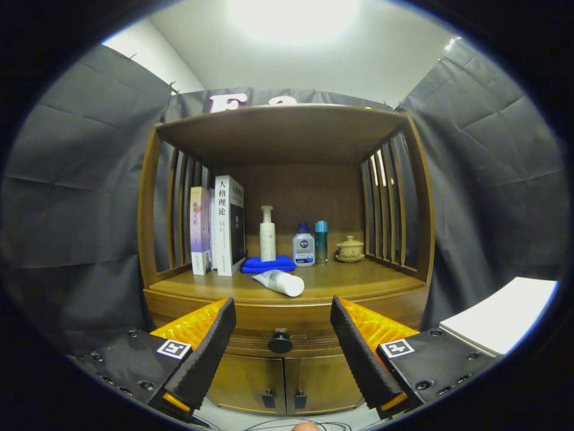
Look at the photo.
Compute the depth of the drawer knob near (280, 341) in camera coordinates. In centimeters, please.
Approximately 22.9 cm

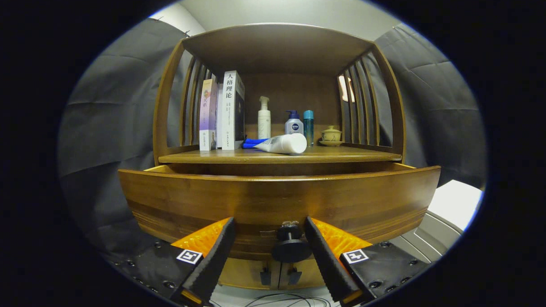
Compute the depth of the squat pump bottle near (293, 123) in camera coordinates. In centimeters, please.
Approximately 46.8 cm

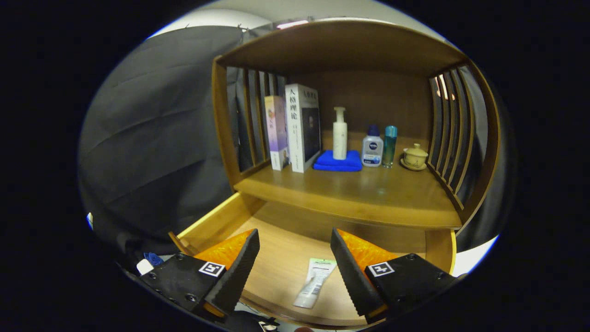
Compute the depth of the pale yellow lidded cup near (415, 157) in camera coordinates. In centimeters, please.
Approximately 33.8 cm

